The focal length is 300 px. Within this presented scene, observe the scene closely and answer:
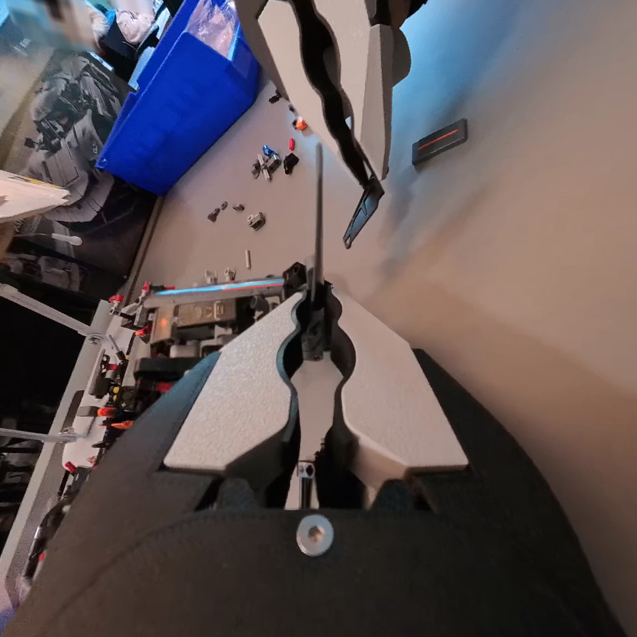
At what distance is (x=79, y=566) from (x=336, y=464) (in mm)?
122

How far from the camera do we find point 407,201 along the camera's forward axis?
19.0 cm

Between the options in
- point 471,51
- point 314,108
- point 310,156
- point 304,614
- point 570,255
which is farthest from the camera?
point 310,156

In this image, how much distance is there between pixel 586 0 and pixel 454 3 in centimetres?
10.3

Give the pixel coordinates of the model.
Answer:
(206, 314)

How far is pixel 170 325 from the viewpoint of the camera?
0.560 ft

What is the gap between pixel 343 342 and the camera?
10.0 cm

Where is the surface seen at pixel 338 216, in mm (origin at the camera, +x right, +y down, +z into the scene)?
(15, -76, 227)

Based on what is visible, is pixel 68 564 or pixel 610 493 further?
pixel 610 493

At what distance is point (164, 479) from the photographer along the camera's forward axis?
2.37 inches

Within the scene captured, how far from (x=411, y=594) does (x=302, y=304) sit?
92mm

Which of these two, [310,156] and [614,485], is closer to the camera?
[614,485]

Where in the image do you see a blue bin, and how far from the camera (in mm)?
(179, 101), 414 mm

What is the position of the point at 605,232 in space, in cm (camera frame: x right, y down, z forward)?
(11.2, -3.4, 12.0)

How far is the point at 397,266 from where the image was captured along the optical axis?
0.177 metres

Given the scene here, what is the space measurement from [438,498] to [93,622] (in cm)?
5.6

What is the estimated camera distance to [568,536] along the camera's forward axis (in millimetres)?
52

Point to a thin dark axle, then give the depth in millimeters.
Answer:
(319, 211), 195 millimeters

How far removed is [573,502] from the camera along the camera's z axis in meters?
0.099

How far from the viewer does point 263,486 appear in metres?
0.073
